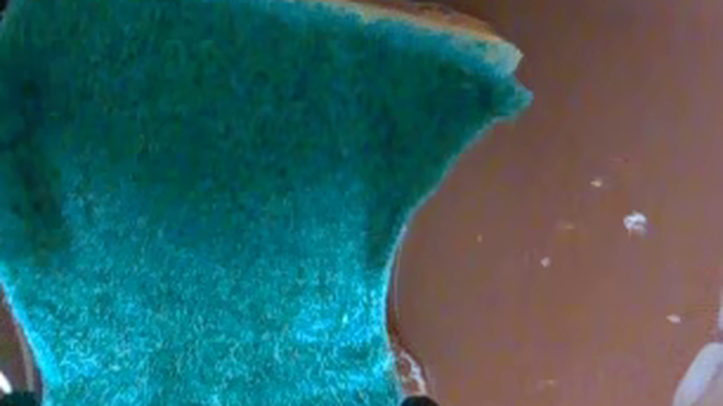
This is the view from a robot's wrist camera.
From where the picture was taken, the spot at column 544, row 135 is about 136 mm away.
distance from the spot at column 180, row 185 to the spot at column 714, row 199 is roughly 94 mm
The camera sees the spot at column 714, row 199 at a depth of 144 mm.
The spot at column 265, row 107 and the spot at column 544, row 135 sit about 55 mm from each other.
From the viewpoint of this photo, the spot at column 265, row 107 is 101 mm away.
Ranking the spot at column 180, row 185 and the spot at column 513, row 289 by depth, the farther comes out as the spot at column 513, row 289.
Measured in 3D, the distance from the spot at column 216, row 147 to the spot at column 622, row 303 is 84 mm.
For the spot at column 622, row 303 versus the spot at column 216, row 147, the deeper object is the spot at column 622, row 303.
